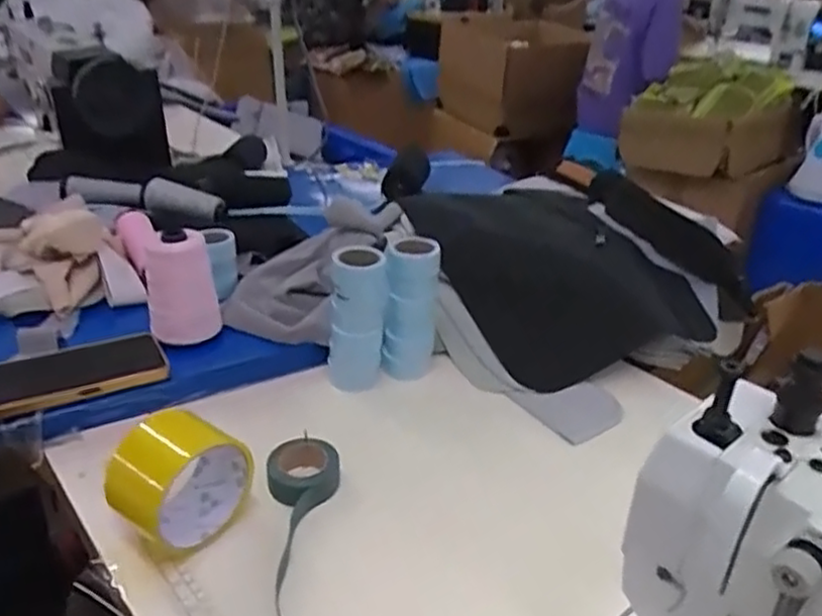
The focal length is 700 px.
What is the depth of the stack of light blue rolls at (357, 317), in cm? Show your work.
Opposite edges: (359, 245), (356, 391)
Real span ≈ 14.0 cm
Apparent span = sqrt((359 - 356)^2 + (391 - 245)^2) = 146 px
Depth = focal length * real span / apparent span = 700 * 14.0 / 146 = 67.1 cm
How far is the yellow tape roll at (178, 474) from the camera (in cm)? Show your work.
Opposite edges: (243, 443), (147, 540)
Real span ≈ 10.0 cm
Apparent span = sqrt((243 - 147)^2 + (540 - 443)^2) = 136 px
Depth = focal length * real span / apparent span = 700 * 10.0 / 136 = 51.5 cm
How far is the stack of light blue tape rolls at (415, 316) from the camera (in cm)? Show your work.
Opposite edges: (414, 236), (408, 379)
Real span ≈ 14.3 cm
Apparent span = sqrt((414 - 408)^2 + (379 - 236)^2) = 143 px
Depth = focal length * real span / apparent span = 700 * 14.3 / 143 = 70.0 cm
